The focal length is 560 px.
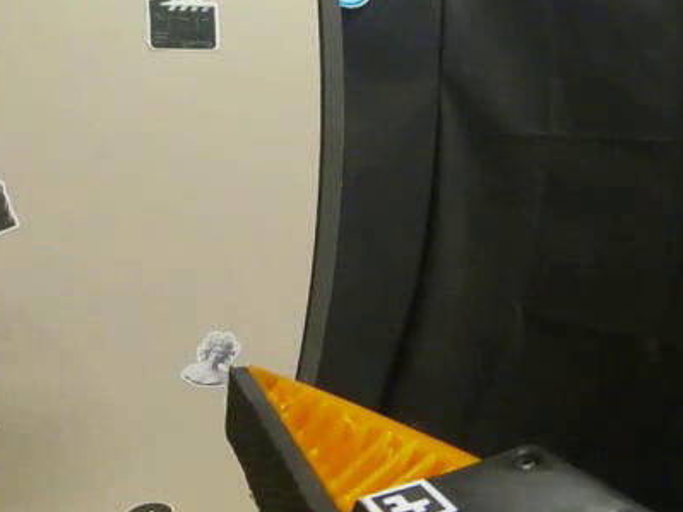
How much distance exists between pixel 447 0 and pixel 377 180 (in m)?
0.428

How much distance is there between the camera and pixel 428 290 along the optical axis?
1122mm

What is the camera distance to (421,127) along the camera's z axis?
40.20 inches

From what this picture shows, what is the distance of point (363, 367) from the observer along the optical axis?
3.725ft

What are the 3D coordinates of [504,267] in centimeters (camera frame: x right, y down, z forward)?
(31.4, 3.9, 104.6)

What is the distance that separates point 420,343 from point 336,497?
106.0 centimetres

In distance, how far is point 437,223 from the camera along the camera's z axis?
3.607 ft

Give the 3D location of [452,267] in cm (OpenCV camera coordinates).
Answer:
(22.1, 3.4, 109.6)

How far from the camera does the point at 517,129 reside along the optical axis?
3.206ft

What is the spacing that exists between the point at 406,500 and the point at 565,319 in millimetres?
952

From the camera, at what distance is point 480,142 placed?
103.1 cm

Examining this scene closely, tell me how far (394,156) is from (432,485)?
0.938m

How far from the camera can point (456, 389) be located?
113.3 centimetres

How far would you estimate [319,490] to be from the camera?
109mm

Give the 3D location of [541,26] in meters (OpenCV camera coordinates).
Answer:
(0.402, -0.422, 0.904)

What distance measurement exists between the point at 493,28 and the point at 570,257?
0.484 metres

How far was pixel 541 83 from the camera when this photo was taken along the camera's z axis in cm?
93.3
